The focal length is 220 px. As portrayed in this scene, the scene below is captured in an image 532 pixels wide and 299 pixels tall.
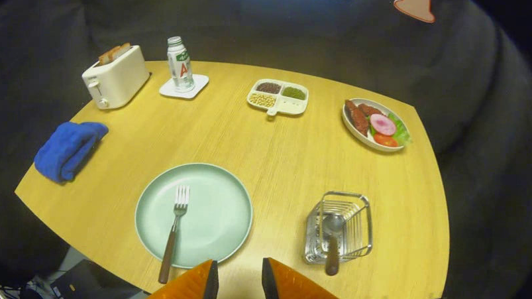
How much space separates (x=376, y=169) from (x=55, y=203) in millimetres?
765

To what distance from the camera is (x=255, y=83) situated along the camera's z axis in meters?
0.623

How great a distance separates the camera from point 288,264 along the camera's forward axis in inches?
11.77

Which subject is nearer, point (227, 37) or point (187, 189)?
point (187, 189)

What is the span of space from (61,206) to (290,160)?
54.1 cm

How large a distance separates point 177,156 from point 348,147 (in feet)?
1.268

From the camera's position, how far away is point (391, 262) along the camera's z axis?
0.297m

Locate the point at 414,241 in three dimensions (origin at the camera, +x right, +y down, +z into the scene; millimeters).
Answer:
(313, 191, 326)

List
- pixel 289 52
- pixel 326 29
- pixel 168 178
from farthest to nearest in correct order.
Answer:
pixel 289 52 > pixel 326 29 > pixel 168 178

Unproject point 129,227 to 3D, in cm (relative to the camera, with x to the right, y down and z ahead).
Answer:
(-24.6, 15.7, 31.3)

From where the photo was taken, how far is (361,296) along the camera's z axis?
25.3cm

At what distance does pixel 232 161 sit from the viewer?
43.5cm

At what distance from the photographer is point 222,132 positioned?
493mm

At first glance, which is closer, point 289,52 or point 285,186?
point 285,186

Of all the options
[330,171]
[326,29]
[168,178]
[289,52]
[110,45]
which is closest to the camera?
[168,178]

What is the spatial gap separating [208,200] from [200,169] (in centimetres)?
7.2

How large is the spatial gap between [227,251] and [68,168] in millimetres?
424

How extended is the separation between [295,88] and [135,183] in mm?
509

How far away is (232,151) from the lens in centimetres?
45.4

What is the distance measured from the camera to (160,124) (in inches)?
19.81

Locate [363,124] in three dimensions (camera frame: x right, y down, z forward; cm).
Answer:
(24.8, -7.7, 50.8)

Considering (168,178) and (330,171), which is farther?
(330,171)

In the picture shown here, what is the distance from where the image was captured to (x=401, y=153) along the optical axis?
49.3 centimetres
